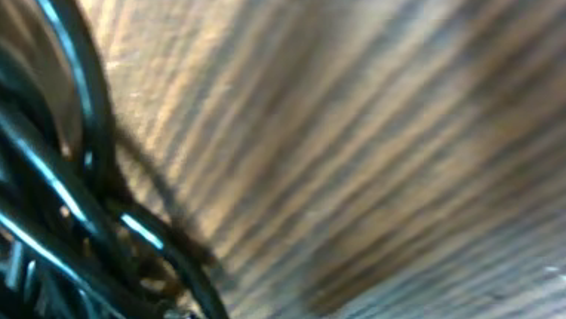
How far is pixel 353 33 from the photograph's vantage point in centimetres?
6.3

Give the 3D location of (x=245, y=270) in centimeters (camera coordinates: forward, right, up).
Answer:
(9.6, -0.8, -2.3)

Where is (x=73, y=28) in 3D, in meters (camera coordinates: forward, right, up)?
(0.078, -0.035, 0.022)

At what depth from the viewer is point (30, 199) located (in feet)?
0.273

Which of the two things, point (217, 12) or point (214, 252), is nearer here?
point (217, 12)

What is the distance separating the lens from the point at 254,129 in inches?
3.02

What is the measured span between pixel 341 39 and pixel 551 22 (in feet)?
0.075

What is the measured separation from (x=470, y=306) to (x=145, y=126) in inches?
2.45

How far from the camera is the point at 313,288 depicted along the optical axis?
9.1cm

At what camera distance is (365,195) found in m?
0.075

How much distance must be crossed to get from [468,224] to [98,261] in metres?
0.064

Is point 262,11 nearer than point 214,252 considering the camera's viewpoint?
Yes

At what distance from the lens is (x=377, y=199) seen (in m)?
0.075

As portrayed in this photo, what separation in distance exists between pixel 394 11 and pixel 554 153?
0.085 feet

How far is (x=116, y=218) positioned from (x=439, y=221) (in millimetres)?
61

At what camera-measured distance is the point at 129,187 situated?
0.096 m

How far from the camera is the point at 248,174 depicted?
3.23 inches

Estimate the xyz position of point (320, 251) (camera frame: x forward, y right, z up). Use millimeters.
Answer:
(85, 6, -16)

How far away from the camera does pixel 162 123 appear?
84 millimetres

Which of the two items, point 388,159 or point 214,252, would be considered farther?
point 214,252
